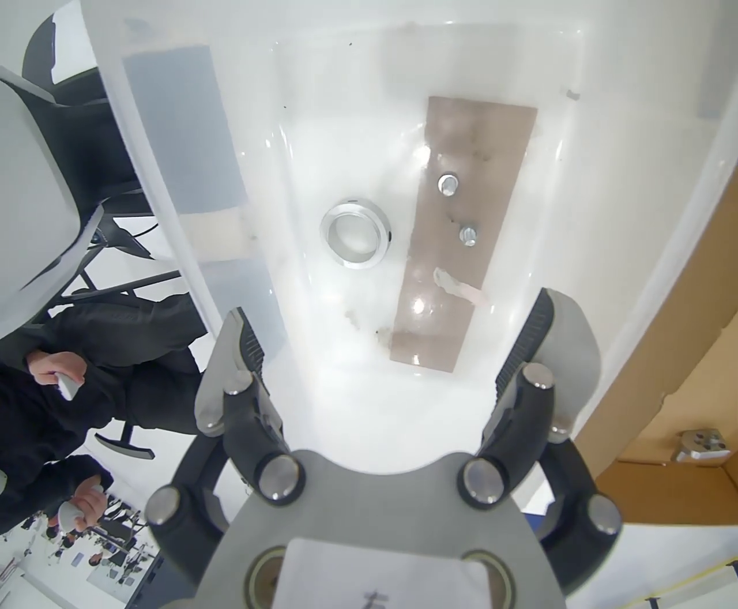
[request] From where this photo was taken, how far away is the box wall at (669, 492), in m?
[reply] 0.261
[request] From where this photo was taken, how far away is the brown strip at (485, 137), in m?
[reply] 0.159
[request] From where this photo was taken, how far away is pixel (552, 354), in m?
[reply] 0.086
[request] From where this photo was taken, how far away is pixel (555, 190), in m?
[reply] 0.168
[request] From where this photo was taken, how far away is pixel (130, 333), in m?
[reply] 0.697
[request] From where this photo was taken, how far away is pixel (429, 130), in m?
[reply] 0.161
